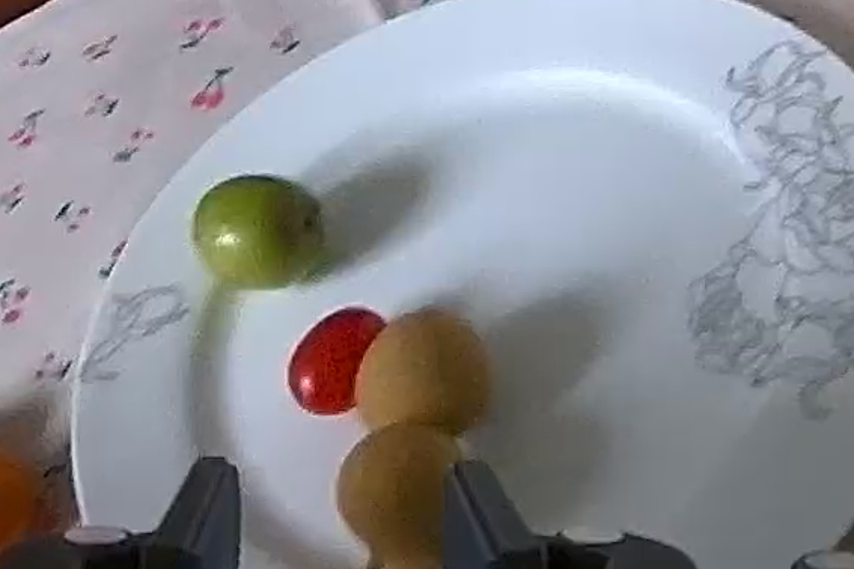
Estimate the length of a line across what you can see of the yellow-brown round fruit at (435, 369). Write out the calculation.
Actual size ≈ 2.6 cm
Edges: (362, 364), (488, 374)
Size in pixels = √((488 - 362)² + (374 - 364)²) = 126 px
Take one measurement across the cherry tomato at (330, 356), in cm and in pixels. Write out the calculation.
Actual size ≈ 2.4 cm
Edges: (309, 411), (350, 309)
Size in pixels = √((350 - 309)² + (411 - 309)²) = 110 px
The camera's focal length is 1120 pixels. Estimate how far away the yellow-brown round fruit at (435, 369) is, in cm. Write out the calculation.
Distance = focal length × actual size / size in pixels = 1120 × 2.6 / 126 = 23.1 cm
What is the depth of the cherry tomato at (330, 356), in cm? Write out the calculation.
Distance = focal length × actual size / size in pixels = 1120 × 2.4 / 110 = 24.4 cm
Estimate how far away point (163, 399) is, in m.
0.271
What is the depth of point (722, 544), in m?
0.190
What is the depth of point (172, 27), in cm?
39.6
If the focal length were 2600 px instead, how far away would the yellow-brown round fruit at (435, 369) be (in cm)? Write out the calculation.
Distance = focal length × actual size / size in pixels = 2600 × 2.6 / 126 = 53.7 cm
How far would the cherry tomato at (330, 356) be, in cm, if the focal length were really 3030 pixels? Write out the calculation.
Distance = focal length × actual size / size in pixels = 3030 × 2.4 / 110 = 66.1 cm
